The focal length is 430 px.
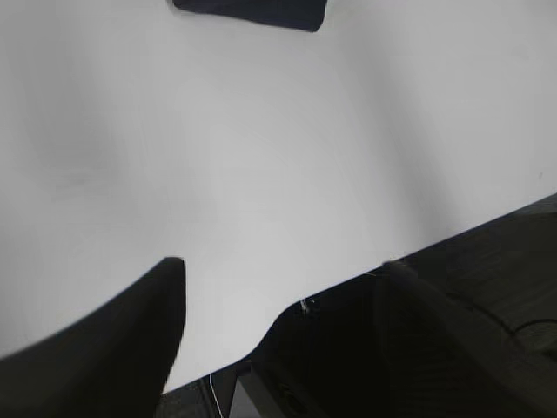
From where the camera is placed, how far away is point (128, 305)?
8.9cm

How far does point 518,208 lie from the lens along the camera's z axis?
1.358 ft

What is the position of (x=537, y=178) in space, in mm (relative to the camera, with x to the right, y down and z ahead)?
(255, -15, 425)

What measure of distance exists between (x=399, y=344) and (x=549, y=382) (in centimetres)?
4.2

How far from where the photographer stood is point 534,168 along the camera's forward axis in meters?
0.43

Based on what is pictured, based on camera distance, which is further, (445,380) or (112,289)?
(112,289)

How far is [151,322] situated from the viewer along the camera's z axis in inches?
3.65

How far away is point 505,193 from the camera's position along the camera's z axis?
416 millimetres

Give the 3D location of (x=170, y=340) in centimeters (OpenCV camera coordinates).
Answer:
(-2.7, 3.6, 10.6)

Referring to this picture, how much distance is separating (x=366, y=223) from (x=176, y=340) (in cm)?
28.6

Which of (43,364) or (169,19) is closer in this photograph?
(43,364)

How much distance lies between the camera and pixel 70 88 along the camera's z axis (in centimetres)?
32.8

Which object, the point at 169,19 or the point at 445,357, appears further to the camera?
the point at 169,19

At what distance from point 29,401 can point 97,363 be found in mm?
14

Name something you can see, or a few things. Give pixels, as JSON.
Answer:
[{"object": "bag", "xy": [252, 10]}]

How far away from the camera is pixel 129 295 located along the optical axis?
9.3 cm

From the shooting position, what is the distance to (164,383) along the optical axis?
105 mm

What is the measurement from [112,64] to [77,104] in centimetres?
4.2
